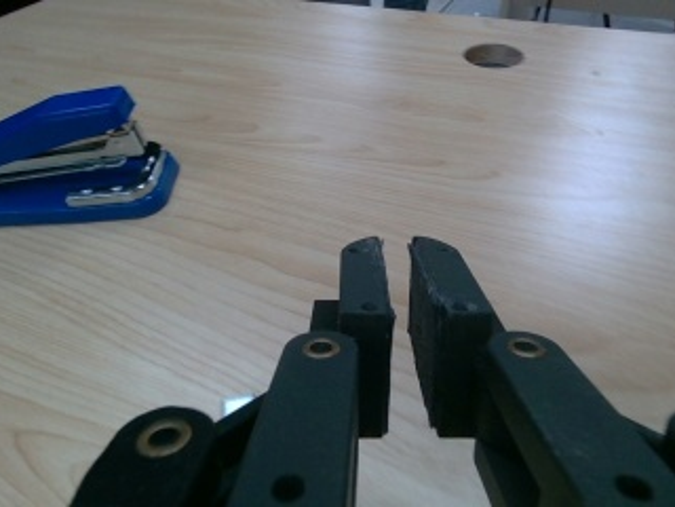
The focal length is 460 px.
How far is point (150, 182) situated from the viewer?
26.4cm

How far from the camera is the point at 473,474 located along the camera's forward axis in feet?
0.501

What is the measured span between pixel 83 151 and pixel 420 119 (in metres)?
0.207

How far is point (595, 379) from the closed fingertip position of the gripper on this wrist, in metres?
0.112

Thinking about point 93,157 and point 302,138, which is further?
point 302,138

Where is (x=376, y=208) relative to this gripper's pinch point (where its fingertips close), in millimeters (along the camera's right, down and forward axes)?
(7, -33, 140)

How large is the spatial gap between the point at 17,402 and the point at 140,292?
65 mm

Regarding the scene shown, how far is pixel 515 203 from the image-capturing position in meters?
0.243

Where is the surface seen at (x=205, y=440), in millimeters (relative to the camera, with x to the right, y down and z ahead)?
(-16, 23, 57)

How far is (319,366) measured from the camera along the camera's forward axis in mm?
67

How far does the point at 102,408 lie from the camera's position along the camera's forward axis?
0.607 ft

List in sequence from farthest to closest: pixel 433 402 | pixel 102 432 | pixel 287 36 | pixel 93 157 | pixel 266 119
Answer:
pixel 287 36 > pixel 266 119 > pixel 93 157 > pixel 102 432 > pixel 433 402

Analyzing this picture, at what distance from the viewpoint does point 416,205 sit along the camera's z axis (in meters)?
0.250

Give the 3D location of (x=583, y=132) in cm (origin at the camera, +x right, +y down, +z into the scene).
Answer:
(15.7, -7.7, 28.3)

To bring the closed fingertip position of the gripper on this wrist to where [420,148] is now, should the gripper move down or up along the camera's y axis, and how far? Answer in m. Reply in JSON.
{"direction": "up", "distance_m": 0.074}

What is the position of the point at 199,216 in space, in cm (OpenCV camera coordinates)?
(-7.7, -2.1, 26.2)

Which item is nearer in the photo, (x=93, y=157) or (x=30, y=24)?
(x=93, y=157)

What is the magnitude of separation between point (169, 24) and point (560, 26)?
15.22 inches

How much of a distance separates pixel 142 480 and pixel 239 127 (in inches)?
11.81

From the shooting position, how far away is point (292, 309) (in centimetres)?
20.9

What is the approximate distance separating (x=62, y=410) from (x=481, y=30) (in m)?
0.419

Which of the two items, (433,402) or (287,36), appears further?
(287,36)

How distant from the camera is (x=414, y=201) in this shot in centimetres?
25.2

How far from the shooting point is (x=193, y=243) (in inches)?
9.70

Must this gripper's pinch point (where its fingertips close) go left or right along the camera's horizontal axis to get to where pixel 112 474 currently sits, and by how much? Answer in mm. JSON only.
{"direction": "left", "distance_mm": 39}

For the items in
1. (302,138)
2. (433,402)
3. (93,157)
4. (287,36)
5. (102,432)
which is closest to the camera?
(433,402)

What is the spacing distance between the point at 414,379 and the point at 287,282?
0.077 metres
